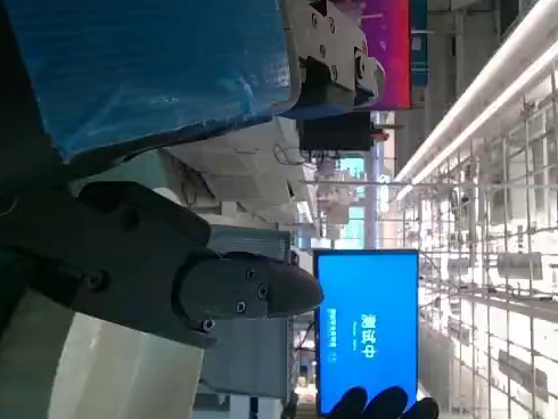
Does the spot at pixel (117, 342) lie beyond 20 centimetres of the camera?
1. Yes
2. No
1. Yes
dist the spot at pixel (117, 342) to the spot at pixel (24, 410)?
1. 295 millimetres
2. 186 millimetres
2. 186 millimetres
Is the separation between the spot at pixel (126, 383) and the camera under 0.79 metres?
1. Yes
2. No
1. Yes
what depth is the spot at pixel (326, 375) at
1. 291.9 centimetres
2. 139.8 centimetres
2. 139.8 centimetres
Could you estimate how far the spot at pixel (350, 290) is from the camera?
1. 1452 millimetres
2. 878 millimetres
1. 1452 millimetres
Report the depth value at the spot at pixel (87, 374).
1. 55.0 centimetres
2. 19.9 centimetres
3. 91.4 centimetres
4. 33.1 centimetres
4. 33.1 centimetres
